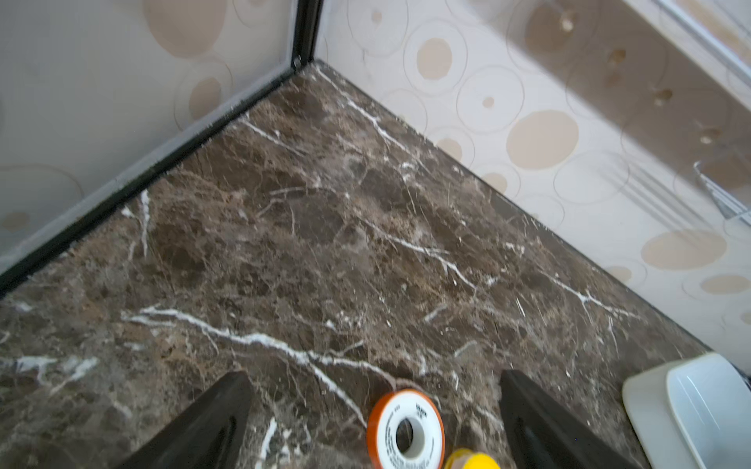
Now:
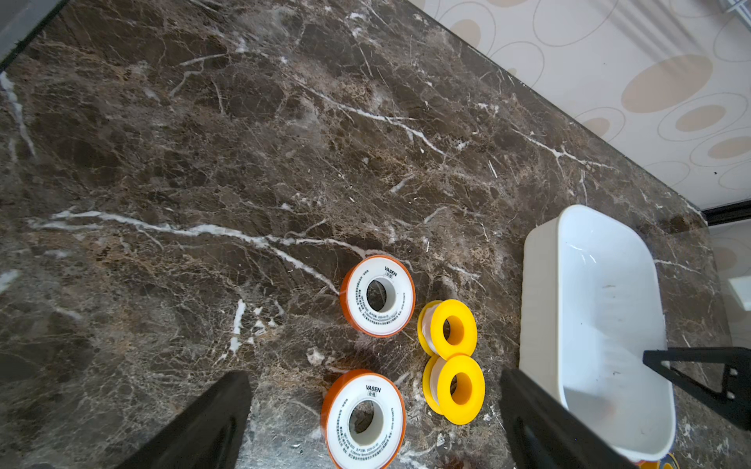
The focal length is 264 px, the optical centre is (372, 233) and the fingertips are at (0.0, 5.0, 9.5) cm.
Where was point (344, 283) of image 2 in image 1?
[373, 415]
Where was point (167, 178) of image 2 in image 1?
[237, 286]
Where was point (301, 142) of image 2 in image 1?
[352, 265]
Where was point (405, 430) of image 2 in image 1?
out of view
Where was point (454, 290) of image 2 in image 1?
[483, 439]
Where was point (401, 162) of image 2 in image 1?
[436, 291]
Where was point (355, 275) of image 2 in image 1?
[387, 410]
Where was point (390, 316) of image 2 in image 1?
[417, 465]
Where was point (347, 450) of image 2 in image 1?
out of view
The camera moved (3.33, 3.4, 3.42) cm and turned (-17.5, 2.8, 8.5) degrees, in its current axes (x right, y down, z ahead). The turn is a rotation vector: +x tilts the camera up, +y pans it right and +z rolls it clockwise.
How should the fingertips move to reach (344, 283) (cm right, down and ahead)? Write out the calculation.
Same point in image 1: (373, 415)
Lens distortion: small
With the camera's turn undone = (373, 415) rotated by (17.5, -2.8, -8.5) degrees = (378, 313)
Disparity in x = 378 - 344 = 34 px
Pixels from centre = 378 - 372 = 6 px
Depth = (focal length * move right - pixels from centre * move ahead) / disparity = (264 * 3.33 - 6 * 3.42) / 34 = (879.12 - 20.52) / 34 = 858.6 / 34 = 25.3 cm
Right of the camera ≈ -2.7 cm
Down from the camera ≈ 4.4 cm
Offset = (right, down, depth) - fingertips = (-2.7, 4.4, 25.3) - (0.0, 5.0, 9.5) = (-2.7, -0.6, 15.8) cm
Between the fingers? no
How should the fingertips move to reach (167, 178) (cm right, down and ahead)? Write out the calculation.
Same point in image 1: (237, 286)
Lens distortion: small
With the camera's turn undone = (237, 286) rotated by (17.5, -2.8, -8.5) degrees = (227, 225)
Disparity in x = 227 - 167 = 60 px
Pixels from centre = 227 - 372 = -145 px
Depth = (focal length * move right - pixels from centre * move ahead) / disparity = (264 * 3.33 - (-145) * 3.42) / 60 = (879.12 - (-495.9)) / 60 = 1375.02 / 60 = 22.9 cm
Right of the camera ≈ -17.8 cm
Down from the camera ≈ -4.5 cm
Offset = (right, down, depth) - fingertips = (-17.8, -4.5, 22.9) - (0.0, 5.0, 9.5) = (-17.8, -9.5, 13.4) cm
Between the fingers? no
